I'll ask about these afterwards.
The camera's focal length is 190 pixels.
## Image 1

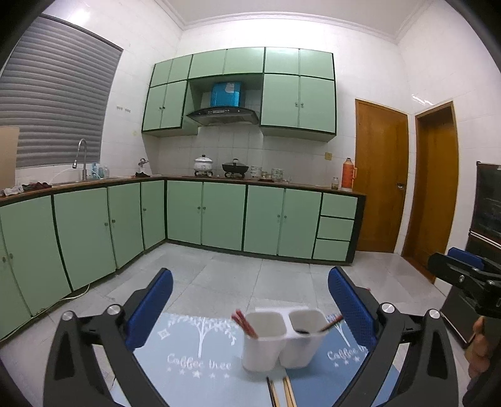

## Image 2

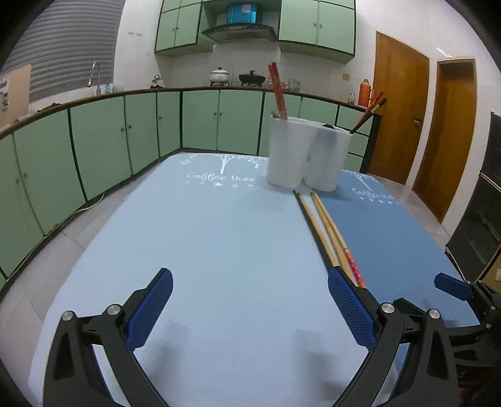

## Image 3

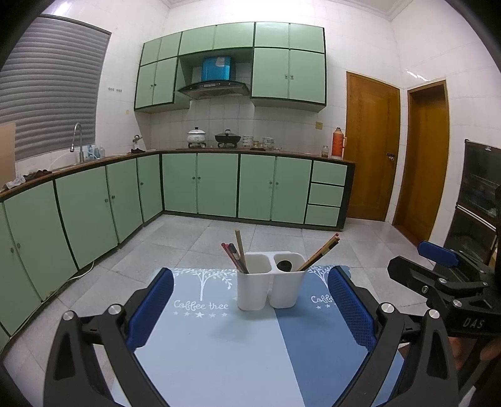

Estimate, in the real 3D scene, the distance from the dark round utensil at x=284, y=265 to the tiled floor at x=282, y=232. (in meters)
1.61

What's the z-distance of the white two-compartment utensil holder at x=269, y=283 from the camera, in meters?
0.38

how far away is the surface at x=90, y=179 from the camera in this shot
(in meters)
1.03

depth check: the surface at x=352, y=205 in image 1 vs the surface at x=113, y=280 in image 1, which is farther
surface at x=352, y=205 in image 1

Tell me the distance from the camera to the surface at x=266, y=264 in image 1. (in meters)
1.86

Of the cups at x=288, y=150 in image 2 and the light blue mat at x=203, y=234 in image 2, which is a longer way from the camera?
cups

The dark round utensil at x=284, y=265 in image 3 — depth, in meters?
0.39

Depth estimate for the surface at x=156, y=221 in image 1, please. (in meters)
1.91

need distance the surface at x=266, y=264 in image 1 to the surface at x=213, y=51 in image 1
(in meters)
2.57

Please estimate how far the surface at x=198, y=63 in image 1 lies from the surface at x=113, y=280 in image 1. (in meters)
2.48

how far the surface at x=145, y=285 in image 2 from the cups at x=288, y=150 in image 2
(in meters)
0.29

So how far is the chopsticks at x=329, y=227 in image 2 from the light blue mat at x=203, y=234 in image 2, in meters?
0.17

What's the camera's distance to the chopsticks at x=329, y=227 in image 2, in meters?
0.25

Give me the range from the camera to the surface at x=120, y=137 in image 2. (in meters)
1.15

